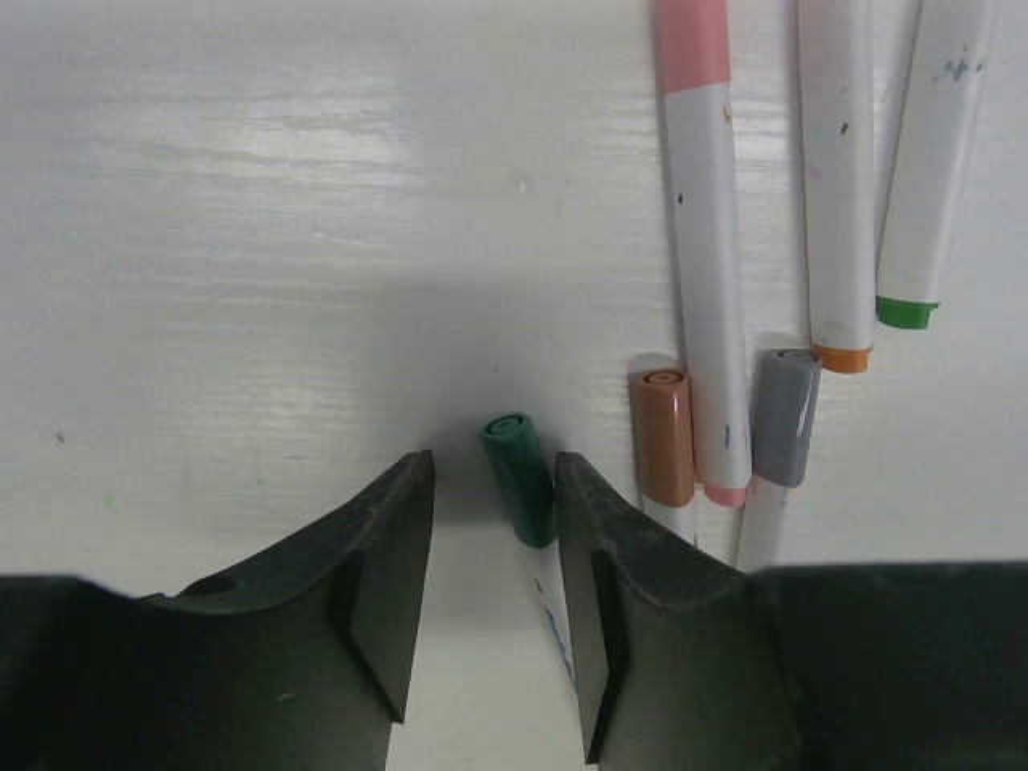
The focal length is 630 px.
The physical width of the brown cap near (662, 437) comes out to 0.5 inches.
The straight-line distance between the grey cap near (786, 415) and the brown cap near (662, 437) is 1.1 inches.
Of the green-capped pen and the green cap near (518, 479), the one in front from the camera's view is the green cap.
In real life, the brown cap near (662, 437) is about 1.3 inches long.
